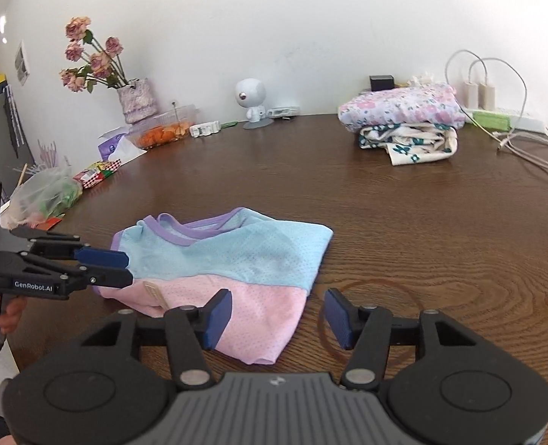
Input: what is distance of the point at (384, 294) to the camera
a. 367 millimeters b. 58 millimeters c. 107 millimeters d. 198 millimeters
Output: d.
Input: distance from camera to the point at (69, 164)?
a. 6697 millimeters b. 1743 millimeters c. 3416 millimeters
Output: b.
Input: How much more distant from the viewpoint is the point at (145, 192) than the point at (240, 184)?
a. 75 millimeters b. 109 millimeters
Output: a.
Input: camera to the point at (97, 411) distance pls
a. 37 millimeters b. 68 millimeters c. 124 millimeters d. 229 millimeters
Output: a.
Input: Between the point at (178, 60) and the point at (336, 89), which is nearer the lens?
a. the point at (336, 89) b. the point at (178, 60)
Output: a.
